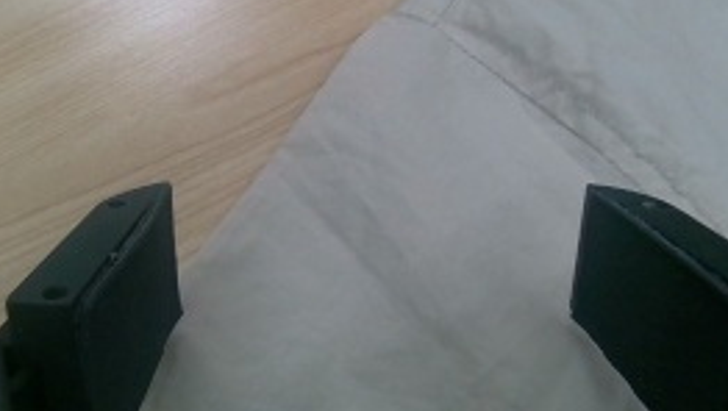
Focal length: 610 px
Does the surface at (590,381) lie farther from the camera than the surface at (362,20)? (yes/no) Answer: no
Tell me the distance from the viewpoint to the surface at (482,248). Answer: 0.126m
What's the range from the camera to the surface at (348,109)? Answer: 0.140m
